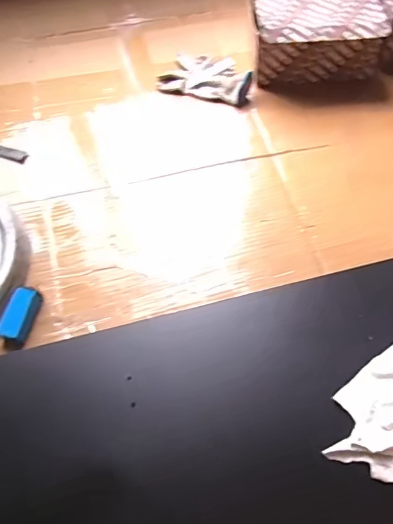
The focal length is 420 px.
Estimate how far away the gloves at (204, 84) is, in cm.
77.8
